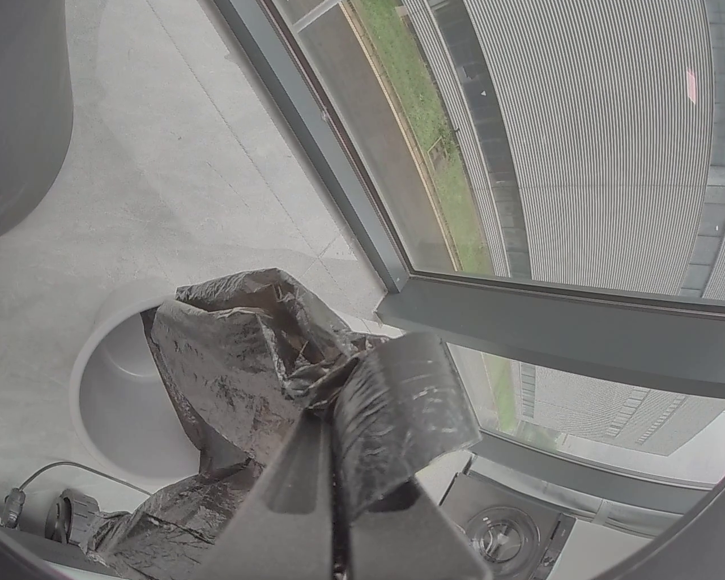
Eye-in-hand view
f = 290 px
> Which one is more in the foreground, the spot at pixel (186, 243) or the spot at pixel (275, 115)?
Going with the spot at pixel (186, 243).
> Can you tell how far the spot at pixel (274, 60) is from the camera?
Depth: 44.2 centimetres.
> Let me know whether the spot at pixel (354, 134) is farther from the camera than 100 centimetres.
no
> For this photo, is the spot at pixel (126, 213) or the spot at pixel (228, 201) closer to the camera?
That would be the spot at pixel (126, 213).
